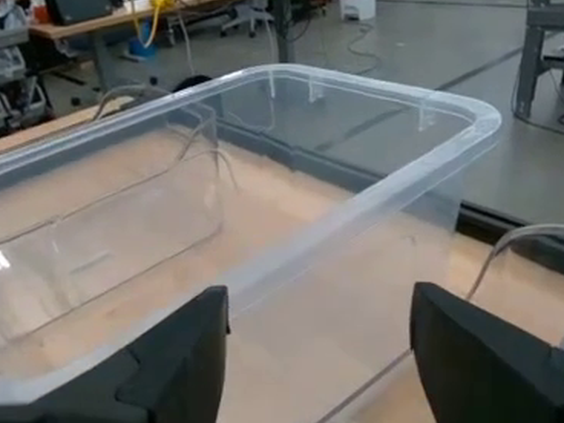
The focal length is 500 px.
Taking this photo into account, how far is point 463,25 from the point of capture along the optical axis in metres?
4.19

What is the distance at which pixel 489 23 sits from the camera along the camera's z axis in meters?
4.14

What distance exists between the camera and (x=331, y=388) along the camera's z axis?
294 millimetres

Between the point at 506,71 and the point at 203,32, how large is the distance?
299.5 cm

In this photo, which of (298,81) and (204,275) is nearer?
(298,81)

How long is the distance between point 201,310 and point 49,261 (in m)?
0.29

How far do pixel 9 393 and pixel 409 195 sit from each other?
149 millimetres

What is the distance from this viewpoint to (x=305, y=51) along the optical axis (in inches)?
159.01

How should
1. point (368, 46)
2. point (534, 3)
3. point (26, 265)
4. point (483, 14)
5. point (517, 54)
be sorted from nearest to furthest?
point (26, 265)
point (534, 3)
point (517, 54)
point (368, 46)
point (483, 14)

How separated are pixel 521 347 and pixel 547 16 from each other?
2.71 m

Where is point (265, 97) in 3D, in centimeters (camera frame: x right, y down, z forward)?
(-1.2, -8.1, 35.4)

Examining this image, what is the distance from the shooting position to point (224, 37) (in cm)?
472.3

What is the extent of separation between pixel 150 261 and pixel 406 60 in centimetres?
345.4

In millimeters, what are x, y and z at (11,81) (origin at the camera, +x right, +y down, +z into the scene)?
(-1104, -527, 1987)

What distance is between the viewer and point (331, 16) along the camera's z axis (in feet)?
16.26

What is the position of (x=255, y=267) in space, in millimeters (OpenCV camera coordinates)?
(-9, 18, 158)

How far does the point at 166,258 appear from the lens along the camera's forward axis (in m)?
0.43

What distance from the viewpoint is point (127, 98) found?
0.77m

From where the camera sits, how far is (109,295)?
0.39 meters

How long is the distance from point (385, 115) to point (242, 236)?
7.58 inches

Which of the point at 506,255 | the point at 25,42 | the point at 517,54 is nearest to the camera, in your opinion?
the point at 506,255

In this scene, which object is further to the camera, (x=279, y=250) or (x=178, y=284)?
(x=178, y=284)

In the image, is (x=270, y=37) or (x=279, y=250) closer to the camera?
(x=279, y=250)
